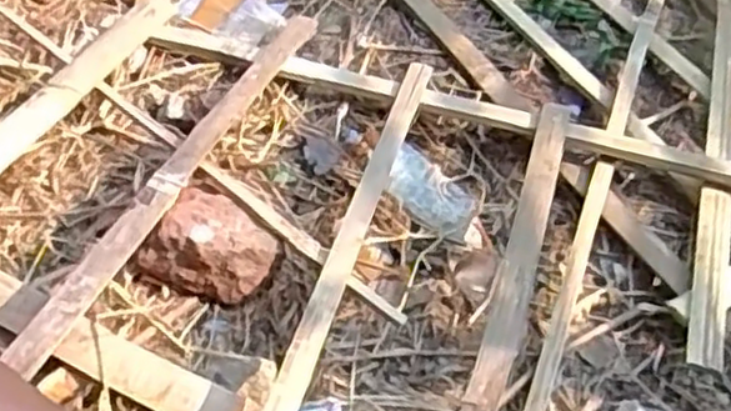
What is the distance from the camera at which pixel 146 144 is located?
0.58 meters

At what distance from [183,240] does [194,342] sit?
62 mm

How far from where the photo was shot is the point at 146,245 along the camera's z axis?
0.50m

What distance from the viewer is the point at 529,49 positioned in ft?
2.17

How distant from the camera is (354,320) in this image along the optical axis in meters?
0.52

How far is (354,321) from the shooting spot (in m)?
0.52

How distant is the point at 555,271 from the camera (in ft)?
1.82

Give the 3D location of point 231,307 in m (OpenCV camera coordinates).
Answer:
(-0.082, 0.062, 0.517)

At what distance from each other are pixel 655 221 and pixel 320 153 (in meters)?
0.24

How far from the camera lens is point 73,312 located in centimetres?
43.3

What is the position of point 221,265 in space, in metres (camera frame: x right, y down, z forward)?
(-0.085, 0.034, 0.493)

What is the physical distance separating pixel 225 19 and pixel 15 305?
0.950ft

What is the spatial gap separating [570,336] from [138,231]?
0.27 m

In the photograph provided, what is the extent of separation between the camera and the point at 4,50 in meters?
0.60

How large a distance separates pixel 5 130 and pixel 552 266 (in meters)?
0.37

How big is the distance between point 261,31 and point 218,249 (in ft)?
0.75

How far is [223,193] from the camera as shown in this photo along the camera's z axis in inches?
20.45

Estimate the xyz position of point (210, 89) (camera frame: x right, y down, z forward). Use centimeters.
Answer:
(-11.6, -8.8, 61.2)
